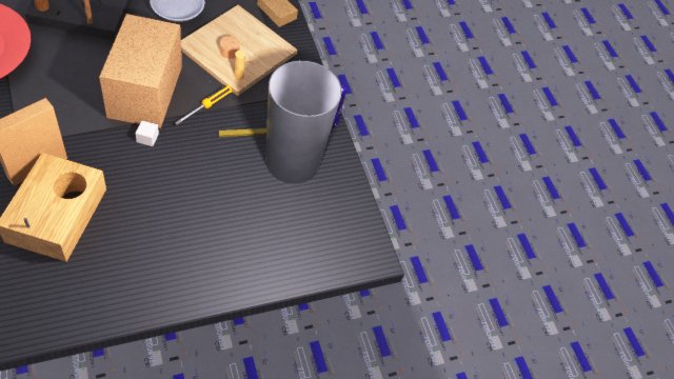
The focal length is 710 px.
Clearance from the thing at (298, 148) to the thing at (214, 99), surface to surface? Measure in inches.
4.4
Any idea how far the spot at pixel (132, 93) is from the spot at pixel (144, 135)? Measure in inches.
2.5
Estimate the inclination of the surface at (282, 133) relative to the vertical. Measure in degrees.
3
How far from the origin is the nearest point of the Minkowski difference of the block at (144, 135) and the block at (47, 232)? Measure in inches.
3.6
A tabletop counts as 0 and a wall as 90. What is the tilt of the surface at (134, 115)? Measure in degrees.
90
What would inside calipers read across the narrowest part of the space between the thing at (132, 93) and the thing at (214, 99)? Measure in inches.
0.8
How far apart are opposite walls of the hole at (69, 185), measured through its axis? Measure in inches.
1.7
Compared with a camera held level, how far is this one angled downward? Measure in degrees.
56
